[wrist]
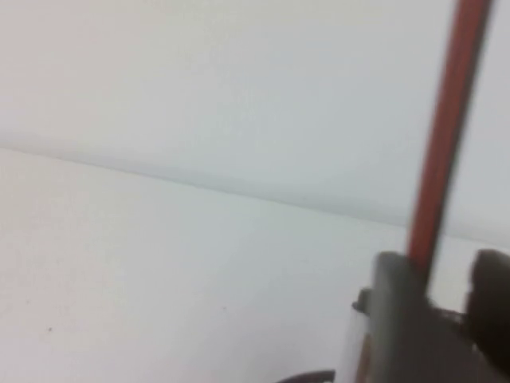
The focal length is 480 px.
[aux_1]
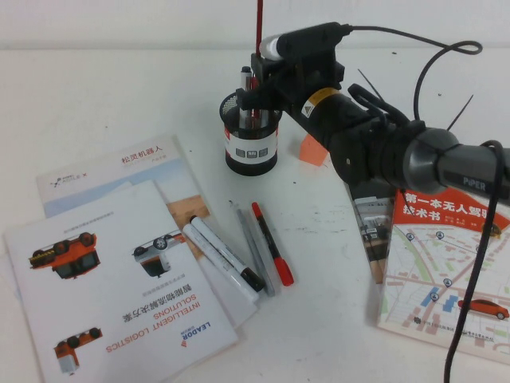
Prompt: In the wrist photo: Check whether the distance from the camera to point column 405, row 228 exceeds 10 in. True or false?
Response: True.

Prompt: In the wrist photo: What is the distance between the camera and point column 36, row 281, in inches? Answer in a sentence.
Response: That's 16.3 in.

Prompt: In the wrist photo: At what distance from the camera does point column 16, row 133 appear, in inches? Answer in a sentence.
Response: That's 23.5 in.

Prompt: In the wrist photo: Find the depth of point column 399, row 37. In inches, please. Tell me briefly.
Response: Somewhere near 14.3 in.

